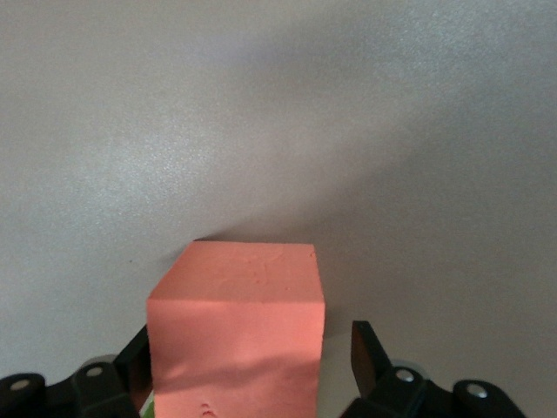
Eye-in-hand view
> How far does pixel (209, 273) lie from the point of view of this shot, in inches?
5
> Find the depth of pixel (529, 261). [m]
0.18
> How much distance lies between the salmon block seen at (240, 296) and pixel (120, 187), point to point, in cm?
9
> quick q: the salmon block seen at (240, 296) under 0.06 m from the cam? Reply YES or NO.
NO
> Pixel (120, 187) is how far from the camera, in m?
0.17
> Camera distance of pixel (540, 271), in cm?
18
